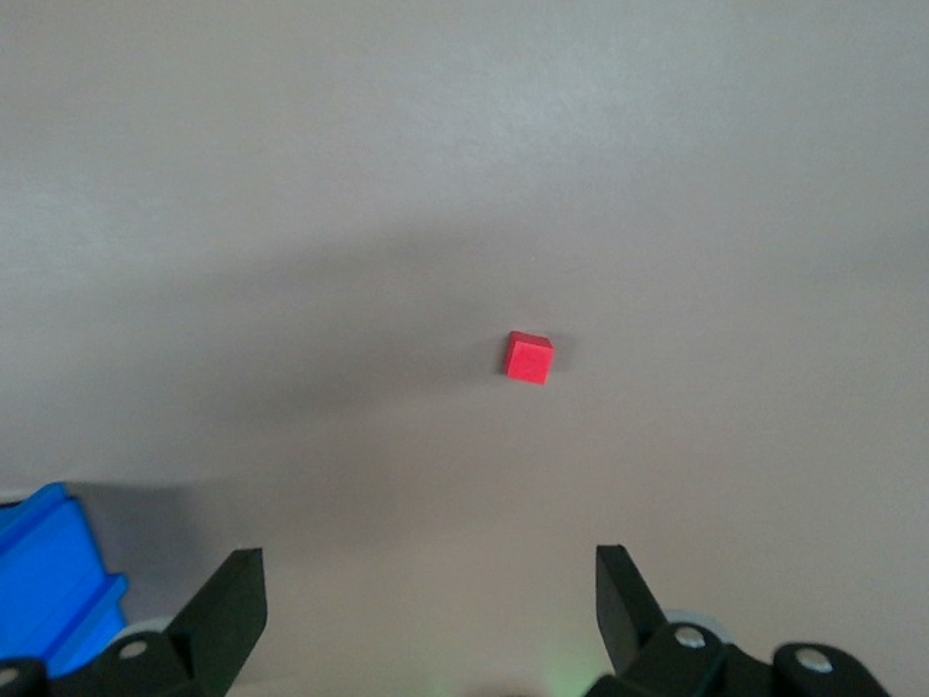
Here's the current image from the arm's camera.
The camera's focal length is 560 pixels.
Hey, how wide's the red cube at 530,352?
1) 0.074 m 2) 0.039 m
2

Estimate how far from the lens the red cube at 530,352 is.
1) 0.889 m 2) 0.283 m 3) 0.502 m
3

